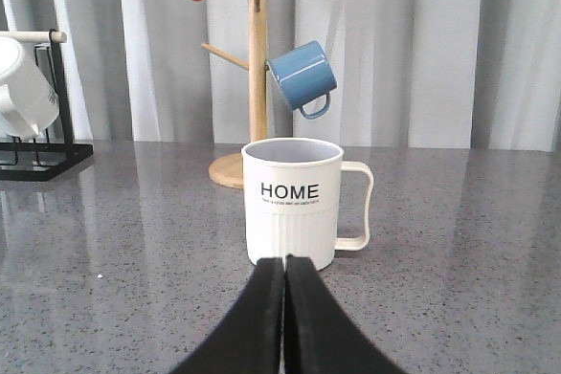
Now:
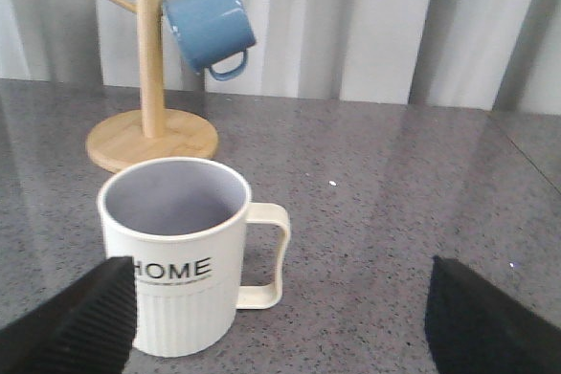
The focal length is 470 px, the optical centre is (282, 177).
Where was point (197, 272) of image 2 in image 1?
[309, 195]
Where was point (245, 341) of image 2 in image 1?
[343, 271]
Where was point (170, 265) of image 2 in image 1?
[292, 186]
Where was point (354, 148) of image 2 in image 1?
[424, 174]
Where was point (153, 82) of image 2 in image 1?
[261, 121]
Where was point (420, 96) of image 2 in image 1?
[481, 143]
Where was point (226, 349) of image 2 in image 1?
[329, 275]
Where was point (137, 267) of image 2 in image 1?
[268, 190]
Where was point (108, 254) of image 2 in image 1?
[247, 189]
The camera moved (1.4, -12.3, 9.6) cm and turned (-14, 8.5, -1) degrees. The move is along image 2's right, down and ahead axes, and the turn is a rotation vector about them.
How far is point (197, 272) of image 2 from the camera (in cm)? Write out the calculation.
Match in image 1: (309, 195)
Lens distortion: small
Without the rotation = (309, 195) rotated by (14, -8.5, 1) degrees = (239, 78)
Shift in y = 78 - 272 = -194 px
Pixels from centre = 78 - 177 = -99 px
Depth = (focal length * move down - pixels from centre * move ahead) / shift = (470 * (-12.3) - (-99) * 9.6) / (-194) = (-5781 - (-950.4)) / (-194) = -4830.6 / (-194) = 24.9 cm
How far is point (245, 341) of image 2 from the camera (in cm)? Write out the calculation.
Match in image 1: (343, 271)
Lens distortion: small
Without the rotation = (343, 271) rotated by (14, -8.5, 1) degrees = (272, 155)
Shift in y = 155 - 341 = -186 px
Pixels from centre = 155 - 177 = -22 px
Depth = (focal length * move down - pixels from centre * move ahead) / shift = (470 * (-12.3) - (-22) * 9.6) / (-186) = (-5781 - (-211.2)) / (-186) = -5569.8 / (-186) = 29.9 cm
